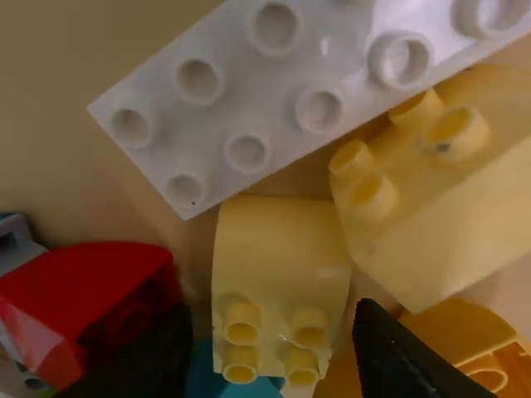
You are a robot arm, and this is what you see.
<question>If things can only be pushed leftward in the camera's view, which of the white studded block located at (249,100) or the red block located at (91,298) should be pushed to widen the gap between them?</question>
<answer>the red block</answer>
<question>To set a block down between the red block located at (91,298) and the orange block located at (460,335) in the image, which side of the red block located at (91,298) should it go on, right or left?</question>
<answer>right</answer>
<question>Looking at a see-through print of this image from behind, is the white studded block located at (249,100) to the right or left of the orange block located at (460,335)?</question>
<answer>right</answer>
